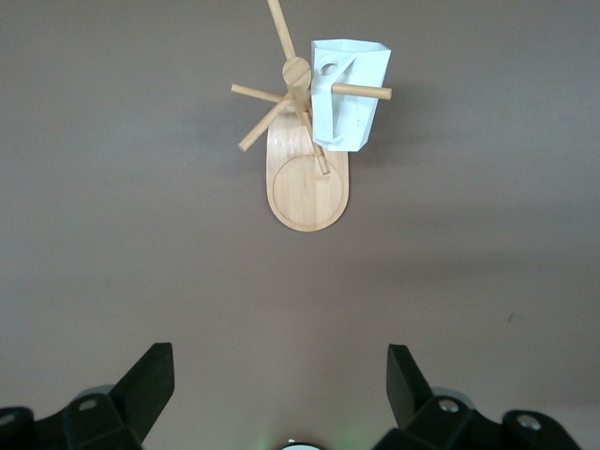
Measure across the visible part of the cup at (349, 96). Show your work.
Real span ≈ 11.4 cm
Edges: (349, 151), (351, 41)
Span in pixels = √((351 − 349)² + (151 − 41)²) = 110 px
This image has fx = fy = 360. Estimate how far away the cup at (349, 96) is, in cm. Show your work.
Depth = focal length × real span ÷ span in pixels = 360 × 11.4 ÷ 110 = 37.3 cm
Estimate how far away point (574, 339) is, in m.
0.642
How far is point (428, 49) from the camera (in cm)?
57.7
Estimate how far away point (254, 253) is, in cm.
64.3
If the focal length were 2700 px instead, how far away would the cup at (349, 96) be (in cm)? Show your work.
Depth = focal length × real span ÷ span in pixels = 2700 × 11.4 ÷ 110 = 279.8 cm
